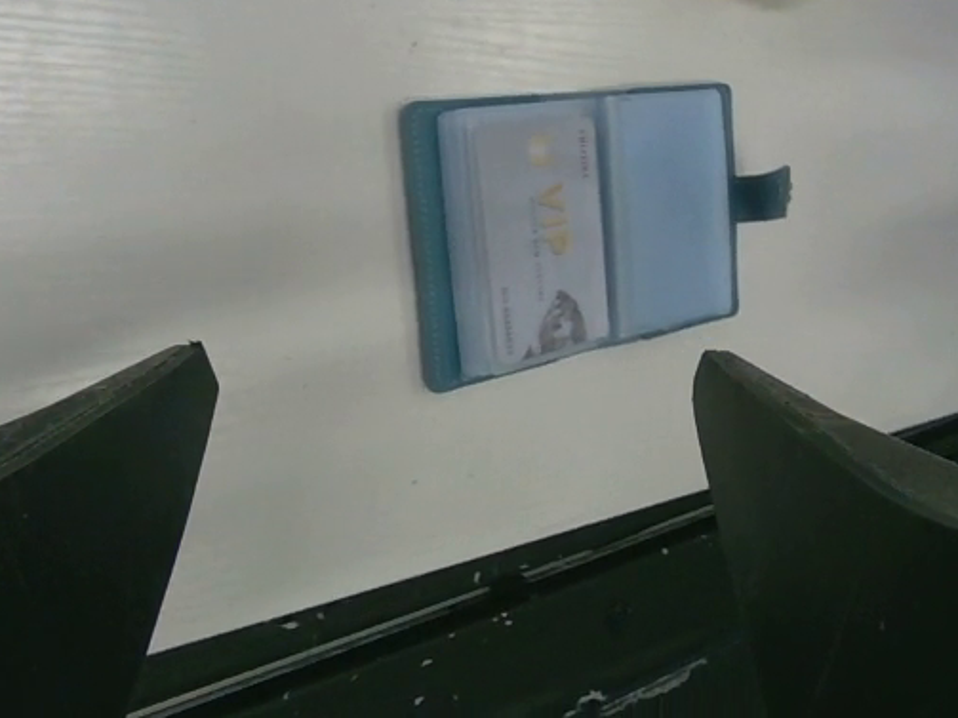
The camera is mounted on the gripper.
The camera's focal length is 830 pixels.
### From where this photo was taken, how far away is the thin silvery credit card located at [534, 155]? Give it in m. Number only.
0.300

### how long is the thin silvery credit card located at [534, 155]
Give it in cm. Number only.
8.9

